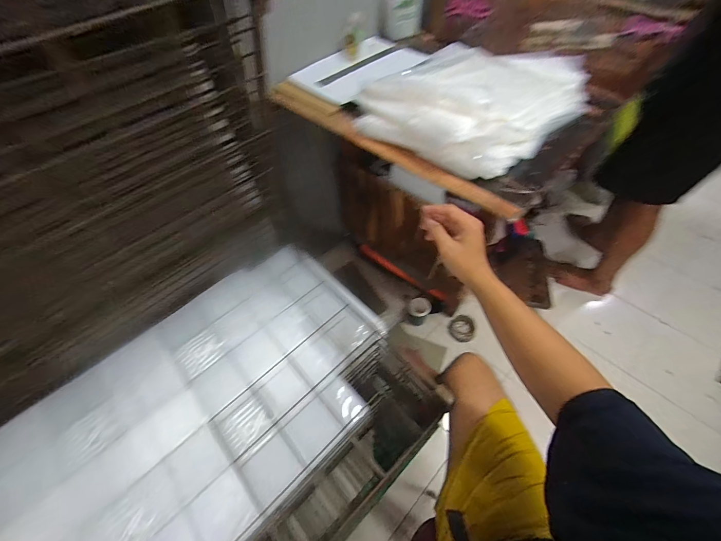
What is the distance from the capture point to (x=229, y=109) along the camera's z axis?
591 mm

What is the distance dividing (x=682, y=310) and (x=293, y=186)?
1547 millimetres

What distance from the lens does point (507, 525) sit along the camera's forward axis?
448mm

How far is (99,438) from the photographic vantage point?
0.614 m

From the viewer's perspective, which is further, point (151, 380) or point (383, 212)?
point (383, 212)

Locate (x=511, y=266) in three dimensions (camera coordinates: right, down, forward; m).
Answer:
(0.636, -0.017, 1.280)

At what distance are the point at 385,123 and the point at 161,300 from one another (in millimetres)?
686

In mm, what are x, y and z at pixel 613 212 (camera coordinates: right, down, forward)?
(980, -226, 1176)

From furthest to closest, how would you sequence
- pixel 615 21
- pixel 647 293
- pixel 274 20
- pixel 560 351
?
pixel 647 293
pixel 274 20
pixel 615 21
pixel 560 351

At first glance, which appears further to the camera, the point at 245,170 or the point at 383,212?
the point at 383,212

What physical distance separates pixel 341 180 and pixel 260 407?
2.580 feet

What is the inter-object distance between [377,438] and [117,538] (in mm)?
591

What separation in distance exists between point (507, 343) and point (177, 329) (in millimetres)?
748

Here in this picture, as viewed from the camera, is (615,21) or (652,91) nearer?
(615,21)

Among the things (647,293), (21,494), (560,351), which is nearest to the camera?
(560,351)

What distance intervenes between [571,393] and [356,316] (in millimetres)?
468

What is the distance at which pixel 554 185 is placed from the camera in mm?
1402

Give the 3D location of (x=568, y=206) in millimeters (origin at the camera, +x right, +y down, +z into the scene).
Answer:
(955, -294, 1395)

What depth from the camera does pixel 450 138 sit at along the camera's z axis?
0.525 metres

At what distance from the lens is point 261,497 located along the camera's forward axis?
1.949 ft

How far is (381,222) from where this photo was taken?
3.739 ft

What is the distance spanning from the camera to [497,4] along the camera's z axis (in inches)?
29.07

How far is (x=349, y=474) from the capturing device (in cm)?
93.1
